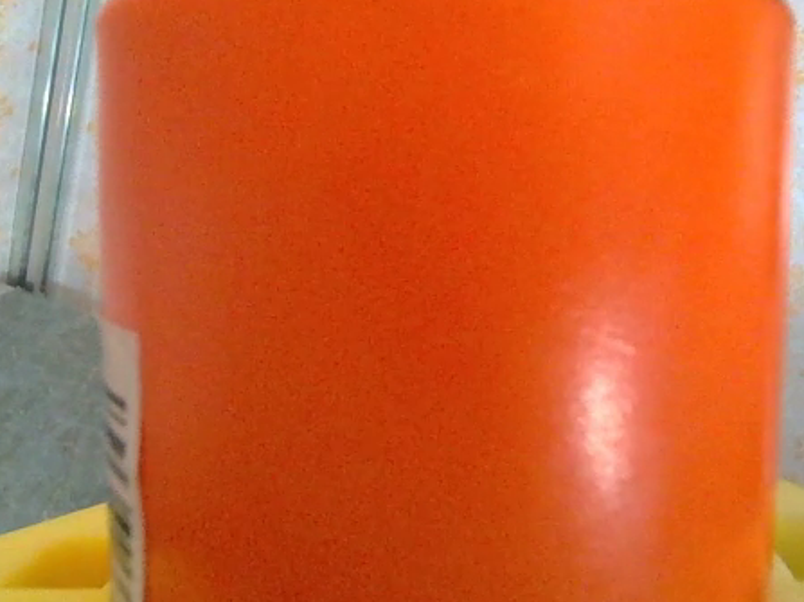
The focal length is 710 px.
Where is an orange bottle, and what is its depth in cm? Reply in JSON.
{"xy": [446, 49], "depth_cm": 4.4}
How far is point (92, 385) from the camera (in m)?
0.571
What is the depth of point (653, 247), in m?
0.047
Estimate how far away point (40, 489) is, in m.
0.451
